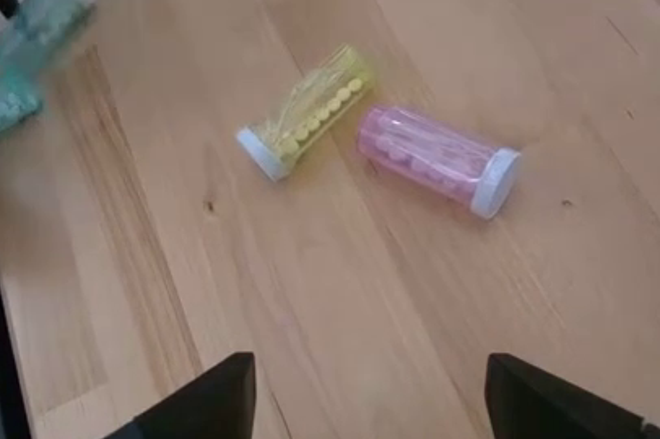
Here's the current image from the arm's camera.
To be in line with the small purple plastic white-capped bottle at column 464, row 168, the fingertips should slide 3.9 cm to the right.
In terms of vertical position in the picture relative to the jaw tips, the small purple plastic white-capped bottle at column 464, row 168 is further up.
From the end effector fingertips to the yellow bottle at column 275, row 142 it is 14.3 cm.
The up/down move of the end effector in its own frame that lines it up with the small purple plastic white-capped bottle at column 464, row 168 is 2.7 cm up.
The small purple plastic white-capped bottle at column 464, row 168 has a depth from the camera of 19.7 cm.
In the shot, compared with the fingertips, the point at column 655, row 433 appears lower.
